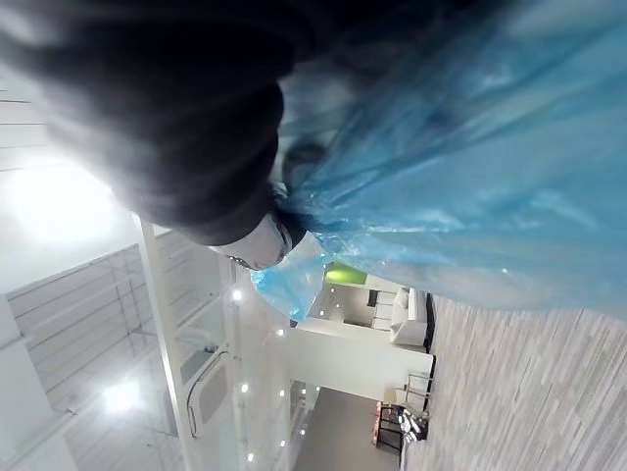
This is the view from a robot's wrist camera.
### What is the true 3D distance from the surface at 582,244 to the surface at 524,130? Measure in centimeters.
Around 4.3 centimeters

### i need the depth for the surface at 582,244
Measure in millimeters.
Around 93 millimeters

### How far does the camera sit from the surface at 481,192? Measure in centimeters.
Around 8.6 centimeters

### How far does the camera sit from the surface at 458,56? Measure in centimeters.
Around 7.4 centimeters

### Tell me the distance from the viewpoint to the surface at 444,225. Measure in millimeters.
Around 92 millimeters

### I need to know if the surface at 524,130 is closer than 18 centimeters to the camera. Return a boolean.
True

